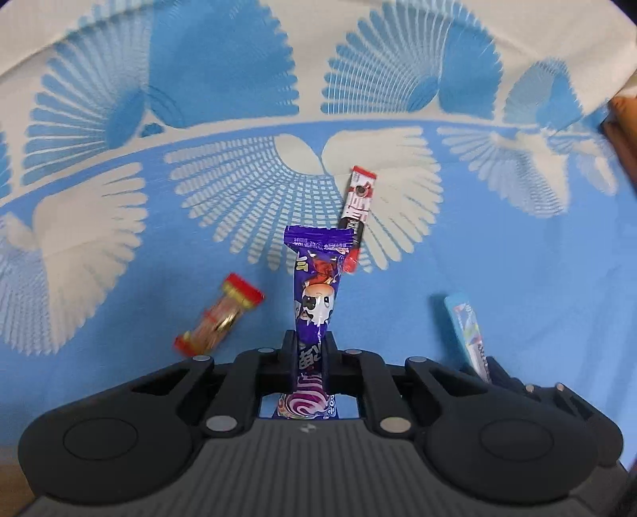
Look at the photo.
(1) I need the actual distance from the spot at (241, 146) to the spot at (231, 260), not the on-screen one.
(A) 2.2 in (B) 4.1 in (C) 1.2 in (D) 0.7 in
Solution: B
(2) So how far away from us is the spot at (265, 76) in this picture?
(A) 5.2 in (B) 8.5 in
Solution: B
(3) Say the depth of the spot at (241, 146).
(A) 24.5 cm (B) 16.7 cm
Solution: A
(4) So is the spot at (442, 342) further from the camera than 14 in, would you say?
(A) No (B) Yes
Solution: A
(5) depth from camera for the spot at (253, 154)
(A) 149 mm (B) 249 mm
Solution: B
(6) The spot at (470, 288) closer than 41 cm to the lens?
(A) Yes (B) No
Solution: A
